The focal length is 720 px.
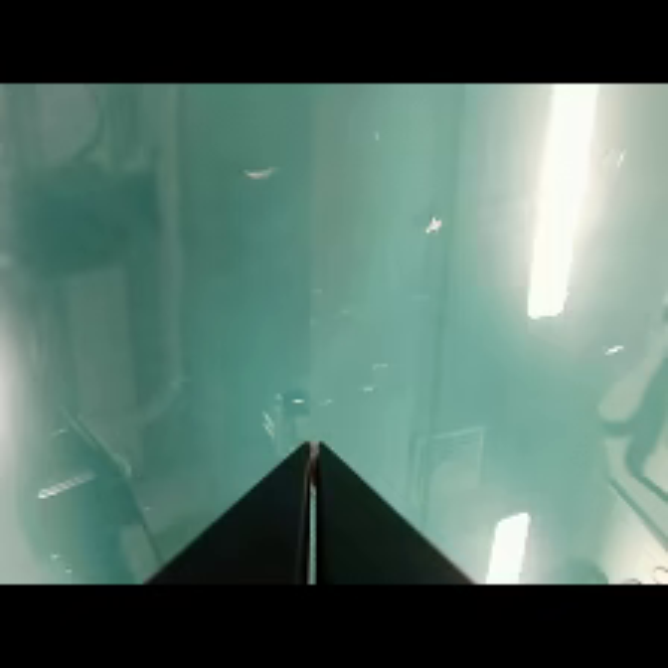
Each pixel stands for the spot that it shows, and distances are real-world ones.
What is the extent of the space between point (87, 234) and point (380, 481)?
18.0 cm

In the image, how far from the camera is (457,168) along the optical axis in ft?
0.965

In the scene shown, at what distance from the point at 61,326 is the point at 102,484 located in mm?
70

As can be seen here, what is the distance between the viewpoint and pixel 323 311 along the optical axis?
29.8 cm

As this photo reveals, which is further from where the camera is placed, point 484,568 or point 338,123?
point 484,568

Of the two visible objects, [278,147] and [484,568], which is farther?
[484,568]

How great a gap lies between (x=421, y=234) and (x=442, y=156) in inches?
1.27

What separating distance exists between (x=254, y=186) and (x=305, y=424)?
108 mm

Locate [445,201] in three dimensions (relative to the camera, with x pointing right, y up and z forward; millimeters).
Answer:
(56, 60, 298)

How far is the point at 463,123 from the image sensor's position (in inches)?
11.33

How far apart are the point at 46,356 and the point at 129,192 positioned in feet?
0.221

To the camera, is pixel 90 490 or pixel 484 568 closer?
pixel 90 490

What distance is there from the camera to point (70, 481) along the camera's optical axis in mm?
283

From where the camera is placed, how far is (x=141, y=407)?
28.4cm

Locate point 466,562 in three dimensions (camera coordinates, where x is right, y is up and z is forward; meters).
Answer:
(0.084, -0.117, 0.388)

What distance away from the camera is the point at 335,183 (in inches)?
10.90

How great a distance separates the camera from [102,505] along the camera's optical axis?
293mm

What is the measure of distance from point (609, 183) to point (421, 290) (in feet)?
0.333

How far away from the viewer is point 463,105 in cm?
28.5

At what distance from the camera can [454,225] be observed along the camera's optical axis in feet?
0.997

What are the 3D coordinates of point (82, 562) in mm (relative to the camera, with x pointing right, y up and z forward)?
(-96, -91, 299)
